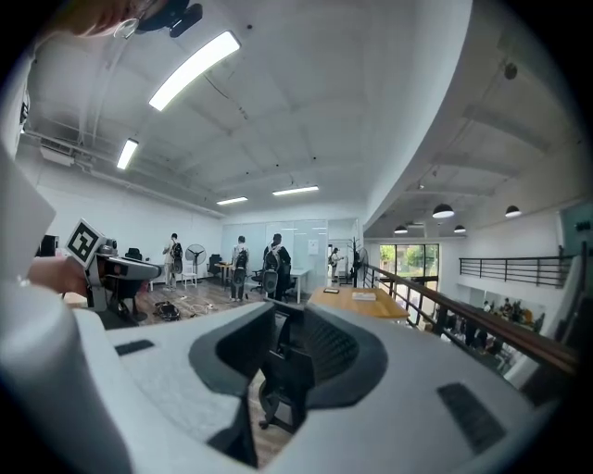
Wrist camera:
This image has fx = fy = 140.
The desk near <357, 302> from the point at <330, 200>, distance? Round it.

12 feet

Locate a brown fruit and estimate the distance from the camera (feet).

Not in this picture

